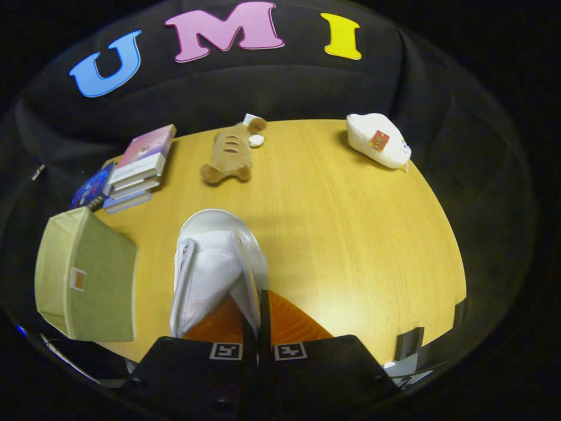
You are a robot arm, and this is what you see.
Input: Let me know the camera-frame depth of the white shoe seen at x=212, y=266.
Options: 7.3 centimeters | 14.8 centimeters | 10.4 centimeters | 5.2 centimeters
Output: 14.8 centimeters
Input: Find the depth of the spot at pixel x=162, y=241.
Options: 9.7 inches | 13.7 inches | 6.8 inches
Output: 13.7 inches
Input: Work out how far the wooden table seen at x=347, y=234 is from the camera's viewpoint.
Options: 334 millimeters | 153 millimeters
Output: 334 millimeters
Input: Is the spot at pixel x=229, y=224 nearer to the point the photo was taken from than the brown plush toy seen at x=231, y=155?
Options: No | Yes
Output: Yes
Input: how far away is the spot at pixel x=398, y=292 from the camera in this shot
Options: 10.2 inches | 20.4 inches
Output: 10.2 inches
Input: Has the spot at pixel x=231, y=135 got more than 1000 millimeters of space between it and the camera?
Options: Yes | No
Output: No
